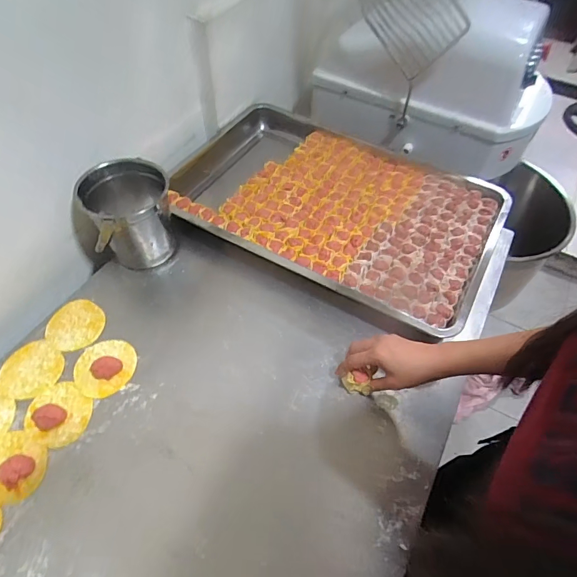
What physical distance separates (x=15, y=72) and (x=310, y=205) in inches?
19.94

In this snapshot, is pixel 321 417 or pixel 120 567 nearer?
pixel 120 567

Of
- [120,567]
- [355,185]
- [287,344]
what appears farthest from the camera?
[355,185]

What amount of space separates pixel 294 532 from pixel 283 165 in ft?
2.06

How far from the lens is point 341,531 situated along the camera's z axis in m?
0.46

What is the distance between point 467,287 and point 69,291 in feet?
2.21

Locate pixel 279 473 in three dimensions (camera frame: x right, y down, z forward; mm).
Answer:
(-12, 236, 499)

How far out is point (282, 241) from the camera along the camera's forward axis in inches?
27.27

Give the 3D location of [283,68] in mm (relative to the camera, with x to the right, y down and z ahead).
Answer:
(-14, -650, 1212)

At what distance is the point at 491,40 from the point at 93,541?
0.99 metres

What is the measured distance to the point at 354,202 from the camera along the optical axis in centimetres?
75.8

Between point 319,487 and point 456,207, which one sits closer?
point 319,487

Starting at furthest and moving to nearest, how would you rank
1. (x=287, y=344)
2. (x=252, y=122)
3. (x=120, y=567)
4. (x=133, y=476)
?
(x=252, y=122), (x=287, y=344), (x=133, y=476), (x=120, y=567)

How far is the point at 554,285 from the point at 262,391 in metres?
1.58

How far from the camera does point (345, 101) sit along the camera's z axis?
37.34 inches

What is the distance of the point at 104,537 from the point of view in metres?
0.45

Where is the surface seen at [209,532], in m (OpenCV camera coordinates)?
(-0.092, 0.283, 0.456)

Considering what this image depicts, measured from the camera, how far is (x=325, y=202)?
2.468 ft

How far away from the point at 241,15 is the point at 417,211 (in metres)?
0.61

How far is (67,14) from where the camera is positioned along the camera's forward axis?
60.8 centimetres

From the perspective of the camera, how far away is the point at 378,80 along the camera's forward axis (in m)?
0.87

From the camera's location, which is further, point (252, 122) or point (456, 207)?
point (252, 122)

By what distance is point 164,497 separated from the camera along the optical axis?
475mm
